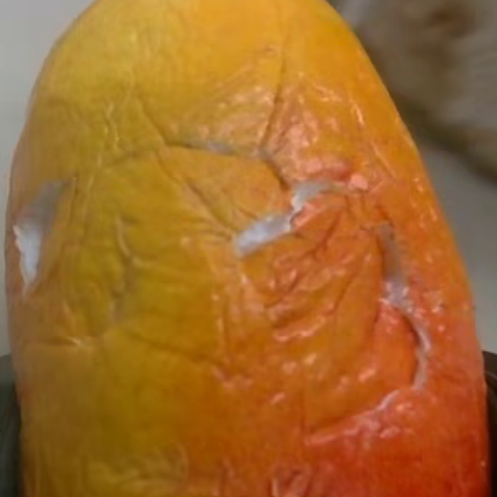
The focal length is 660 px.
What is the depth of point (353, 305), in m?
0.061
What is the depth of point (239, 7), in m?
0.071
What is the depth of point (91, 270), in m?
0.064
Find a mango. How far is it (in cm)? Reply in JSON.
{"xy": [242, 360], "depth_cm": 5.8}
